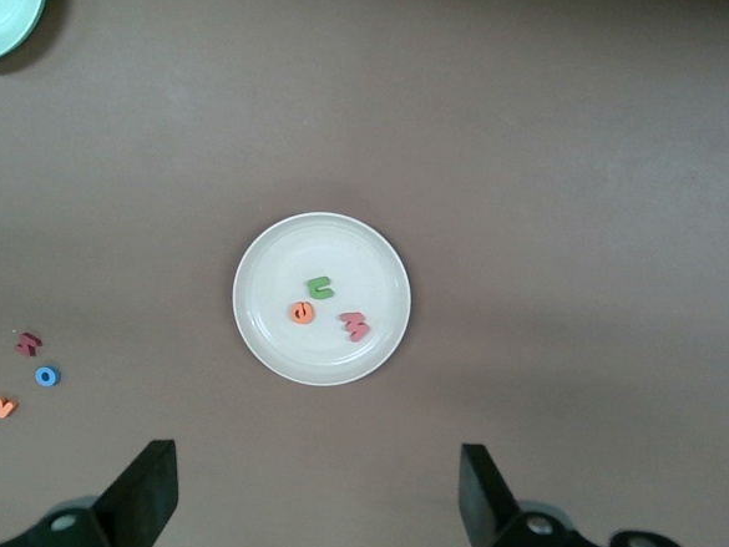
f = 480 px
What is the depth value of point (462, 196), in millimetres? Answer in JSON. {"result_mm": 540}
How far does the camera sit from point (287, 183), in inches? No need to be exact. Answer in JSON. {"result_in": 21}
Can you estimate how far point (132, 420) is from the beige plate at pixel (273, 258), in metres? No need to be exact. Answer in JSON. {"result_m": 0.28}
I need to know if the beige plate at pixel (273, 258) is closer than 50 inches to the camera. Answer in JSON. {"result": true}
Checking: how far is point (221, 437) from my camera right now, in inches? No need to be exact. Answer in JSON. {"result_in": 23}
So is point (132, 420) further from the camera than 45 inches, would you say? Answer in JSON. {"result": false}
